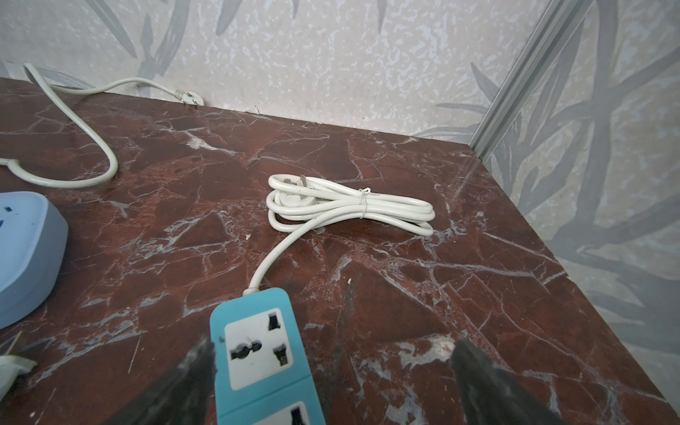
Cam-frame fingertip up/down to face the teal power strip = Down
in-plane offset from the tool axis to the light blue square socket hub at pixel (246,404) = 1.6 inches left, then 1.9 inches down
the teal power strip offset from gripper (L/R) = 1.3 inches left
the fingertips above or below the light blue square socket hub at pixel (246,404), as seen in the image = Above
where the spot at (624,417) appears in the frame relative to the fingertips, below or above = Below
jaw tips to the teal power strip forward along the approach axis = 0.5 inches
